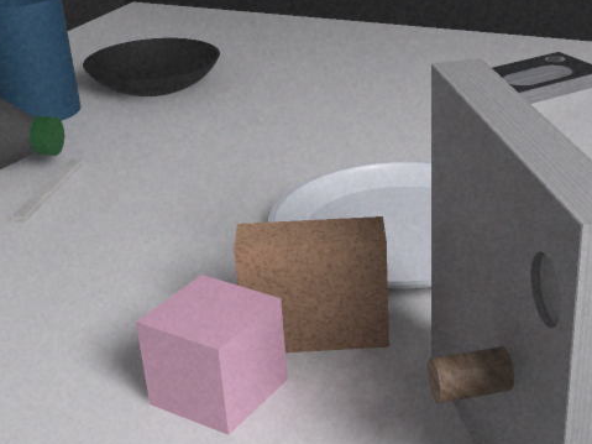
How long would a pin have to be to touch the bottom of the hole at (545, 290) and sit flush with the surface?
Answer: around 0.4 centimetres
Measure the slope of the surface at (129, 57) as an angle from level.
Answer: around 45 degrees
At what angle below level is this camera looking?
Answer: around 27 degrees
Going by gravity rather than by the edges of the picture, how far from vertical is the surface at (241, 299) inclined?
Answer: around 90 degrees
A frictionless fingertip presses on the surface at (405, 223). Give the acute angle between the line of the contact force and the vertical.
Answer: around 0 degrees
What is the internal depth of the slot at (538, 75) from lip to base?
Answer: around 0.8 centimetres
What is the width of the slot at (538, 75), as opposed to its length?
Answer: around 3.4 centimetres
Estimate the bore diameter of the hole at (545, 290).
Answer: around 2.7 centimetres
